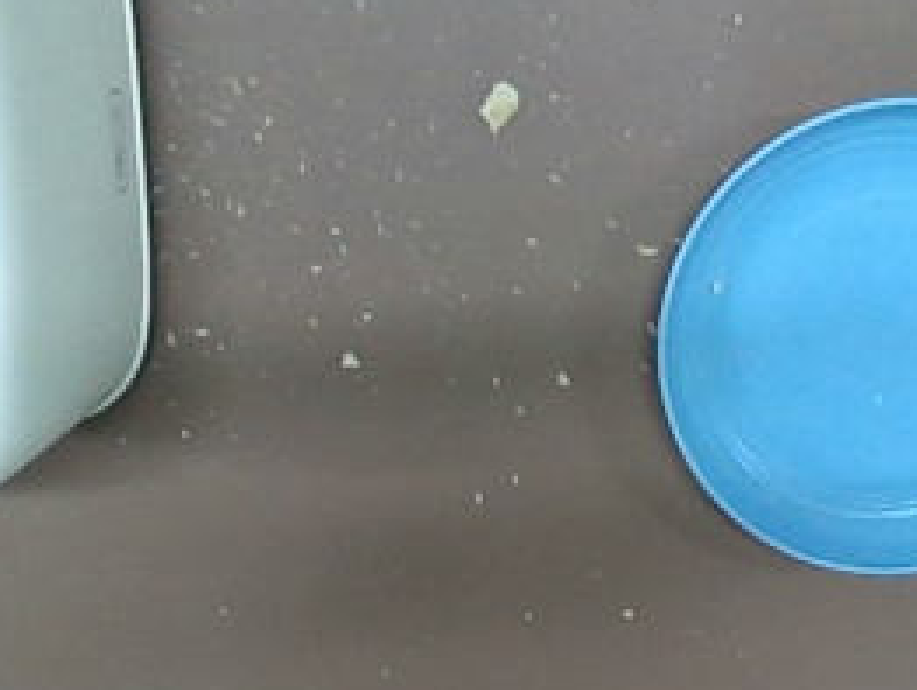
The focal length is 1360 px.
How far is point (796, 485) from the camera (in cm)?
58.2
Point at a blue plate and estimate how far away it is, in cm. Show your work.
Position in the image: (904, 295)
Opposite edges: (899, 99), (899, 572)
Span in pixels = 572 - 99 = 473 px
True span ≈ 20.0 cm
Depth = focal length · true span / span in pixels = 1360 · 20.0 / 473 = 57.5 cm
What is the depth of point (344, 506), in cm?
58.1
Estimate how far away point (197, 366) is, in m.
0.56
